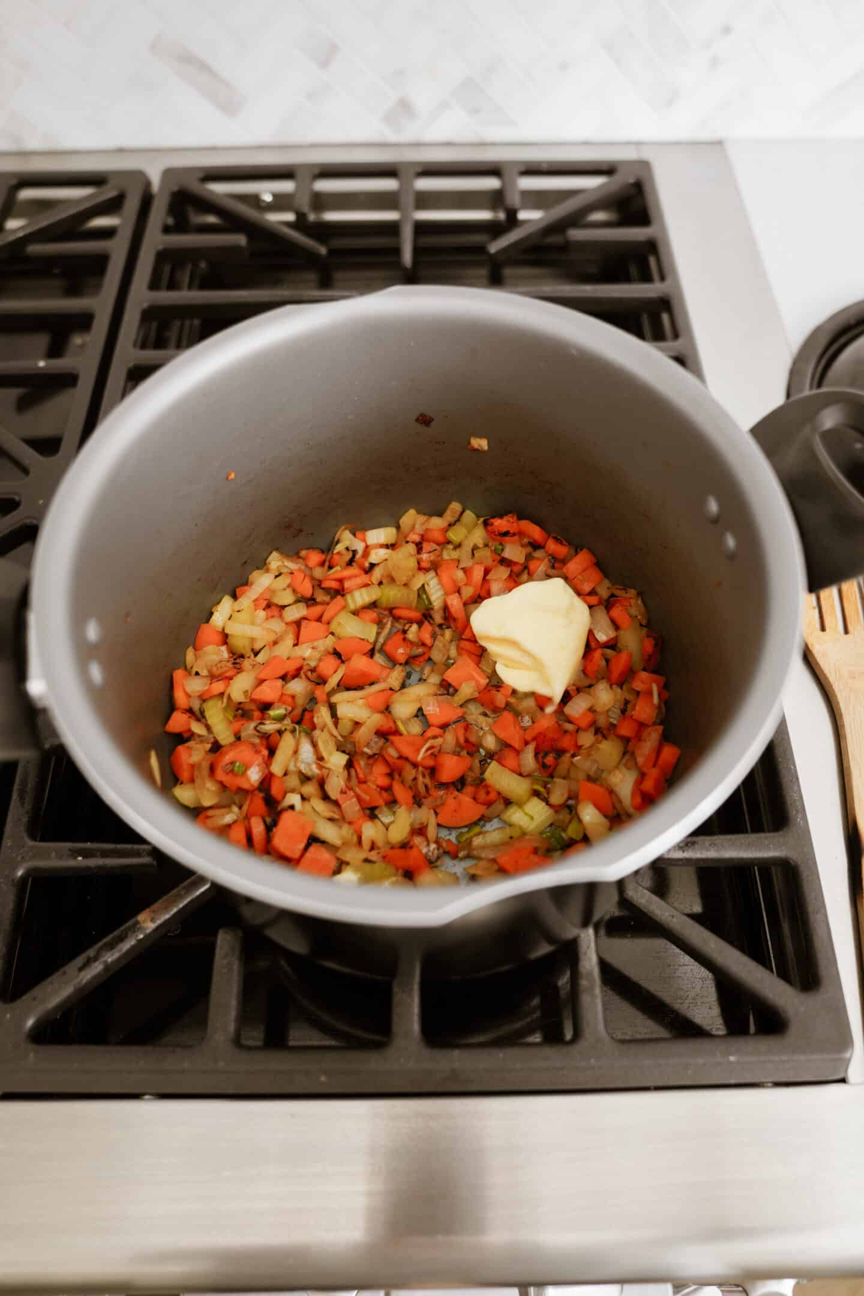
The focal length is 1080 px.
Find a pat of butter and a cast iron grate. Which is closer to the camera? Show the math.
Pat of butter: at (535, 635), depth ≈ 43.3 cm
Cast iron grate: at (393, 245), depth ≈ 53.2 cm
Compare the depths: 43.3 < 53.2
Closer to the camera: pat of butter
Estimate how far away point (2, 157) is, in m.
0.55
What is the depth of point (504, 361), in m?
0.41
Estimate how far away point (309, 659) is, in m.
0.46
